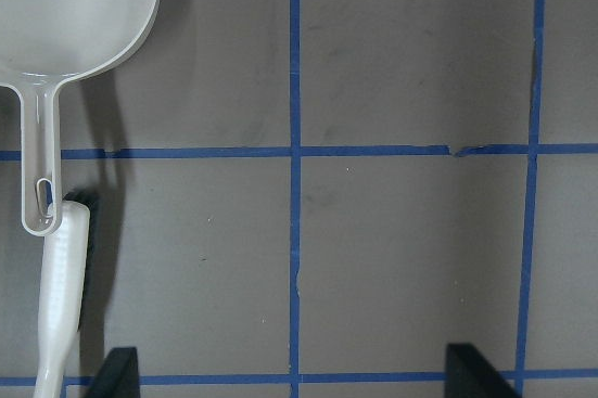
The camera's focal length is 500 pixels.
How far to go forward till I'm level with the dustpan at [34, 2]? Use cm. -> Approximately 33.7 centimeters.
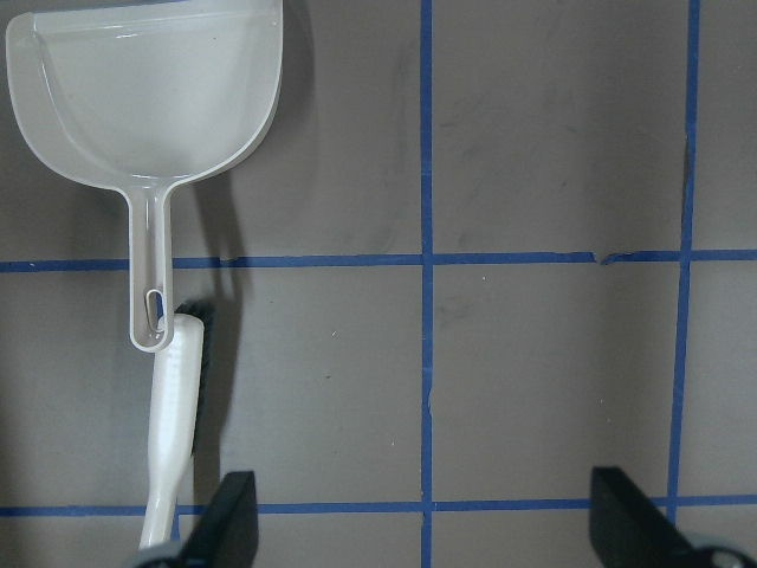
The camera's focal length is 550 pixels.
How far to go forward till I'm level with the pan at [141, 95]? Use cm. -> Approximately 33.8 centimeters.
